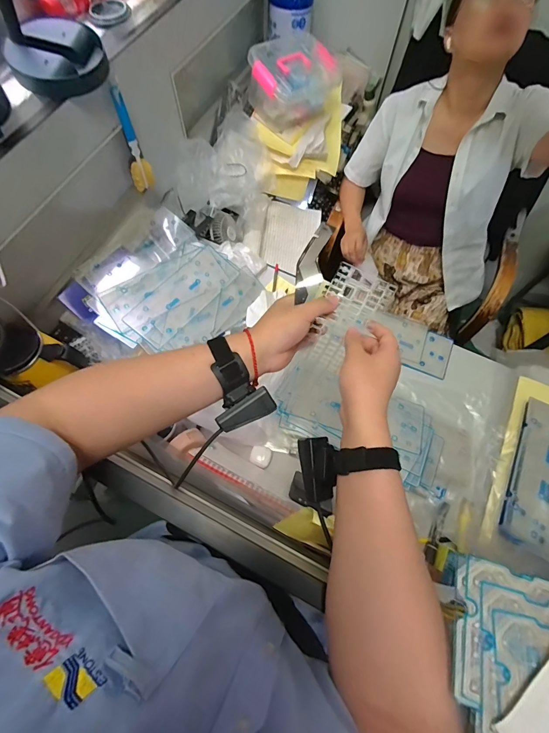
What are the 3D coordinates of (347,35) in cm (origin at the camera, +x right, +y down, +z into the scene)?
(24.6, -111.2, 114.9)

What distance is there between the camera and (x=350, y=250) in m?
1.017

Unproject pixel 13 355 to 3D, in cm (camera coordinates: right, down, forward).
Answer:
(-43.0, -1.8, 56.4)

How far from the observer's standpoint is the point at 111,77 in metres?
0.657

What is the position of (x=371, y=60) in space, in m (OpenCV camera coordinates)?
(0.334, -1.055, 1.182)

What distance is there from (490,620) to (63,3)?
1.145m

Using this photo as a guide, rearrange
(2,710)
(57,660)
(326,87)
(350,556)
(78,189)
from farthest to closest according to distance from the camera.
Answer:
(326,87) > (78,189) > (350,556) > (57,660) > (2,710)

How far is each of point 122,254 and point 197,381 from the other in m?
0.572

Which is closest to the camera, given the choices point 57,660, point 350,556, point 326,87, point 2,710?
point 2,710

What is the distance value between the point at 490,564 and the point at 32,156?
858mm

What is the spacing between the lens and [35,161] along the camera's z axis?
603 mm

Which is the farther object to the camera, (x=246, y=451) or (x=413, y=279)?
(x=413, y=279)

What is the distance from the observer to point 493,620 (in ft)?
0.857

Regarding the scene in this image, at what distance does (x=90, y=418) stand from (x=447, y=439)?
27.96 inches

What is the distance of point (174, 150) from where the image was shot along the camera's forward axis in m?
0.919

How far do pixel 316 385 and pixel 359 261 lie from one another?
50.2cm

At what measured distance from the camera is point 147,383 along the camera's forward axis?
35.4cm

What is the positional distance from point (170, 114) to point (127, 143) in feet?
0.606

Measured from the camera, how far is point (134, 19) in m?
0.722

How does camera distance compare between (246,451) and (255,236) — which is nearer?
(246,451)

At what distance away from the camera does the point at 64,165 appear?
65.5 centimetres

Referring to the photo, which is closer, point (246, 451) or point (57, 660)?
point (57, 660)

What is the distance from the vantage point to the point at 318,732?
0.225 m
